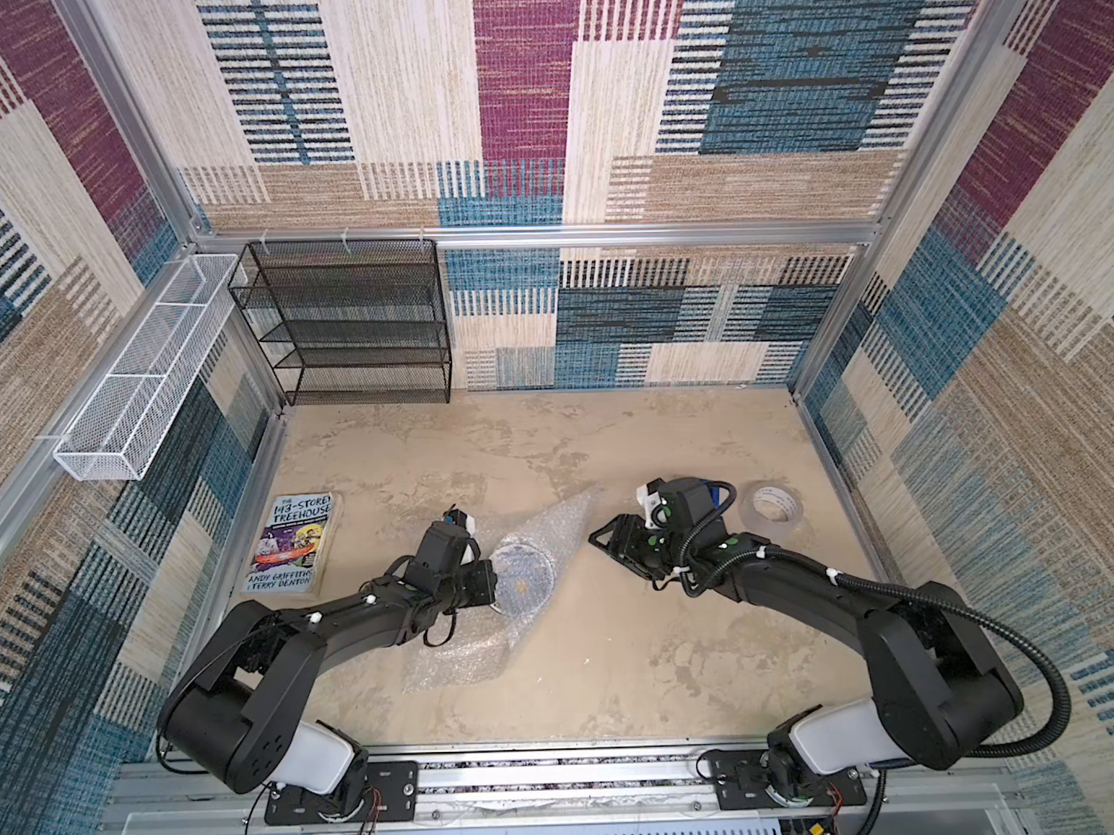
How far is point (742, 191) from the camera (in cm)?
92.1
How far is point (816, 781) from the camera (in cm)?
63.7
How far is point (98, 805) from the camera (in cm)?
73.4
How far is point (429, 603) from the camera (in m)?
0.692
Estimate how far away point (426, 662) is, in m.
0.853
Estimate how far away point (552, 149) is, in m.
0.862
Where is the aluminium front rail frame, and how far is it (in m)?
(559, 804), 0.745 m
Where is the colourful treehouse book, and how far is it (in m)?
(294, 530), 0.992 m
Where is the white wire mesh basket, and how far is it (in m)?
(125, 421), 0.729 m
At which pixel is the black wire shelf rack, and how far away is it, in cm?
(337, 321), 112.1 cm
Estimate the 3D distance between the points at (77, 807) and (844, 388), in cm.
142.3
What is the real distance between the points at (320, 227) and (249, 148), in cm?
15.1
